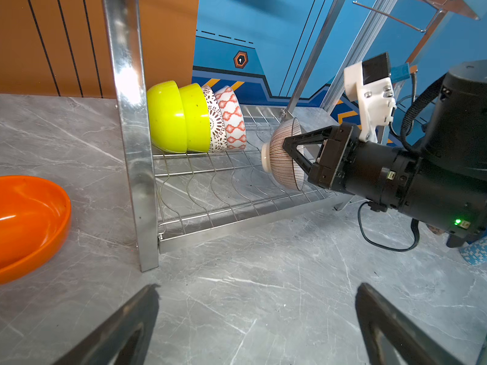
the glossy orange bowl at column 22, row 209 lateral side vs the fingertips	left
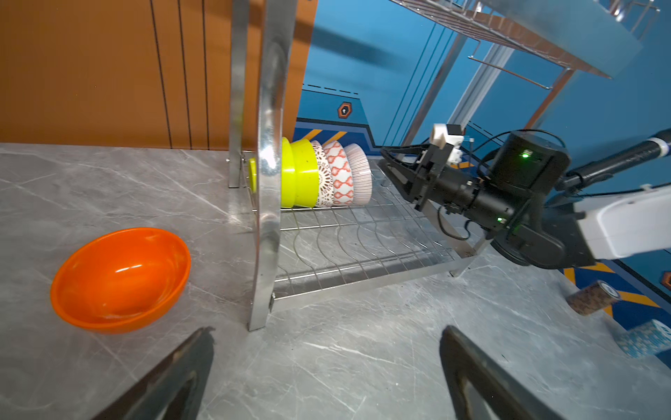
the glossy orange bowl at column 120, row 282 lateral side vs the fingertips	left
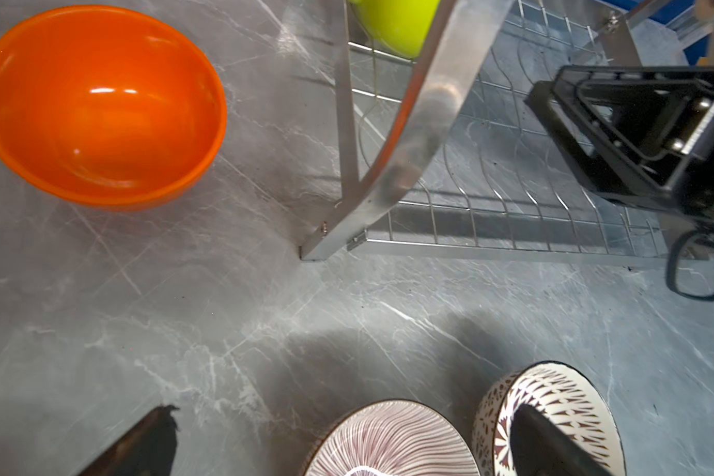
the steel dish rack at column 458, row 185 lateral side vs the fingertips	right
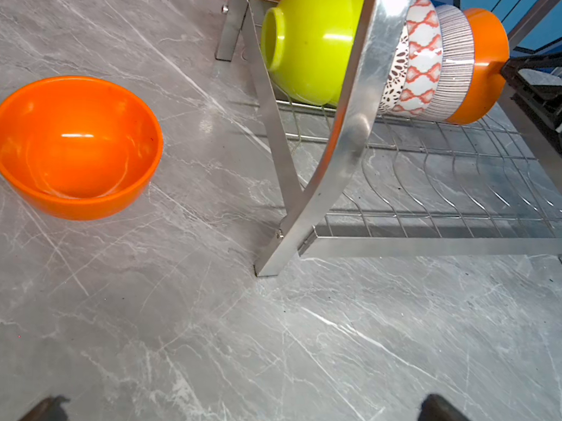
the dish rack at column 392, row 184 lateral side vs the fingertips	right
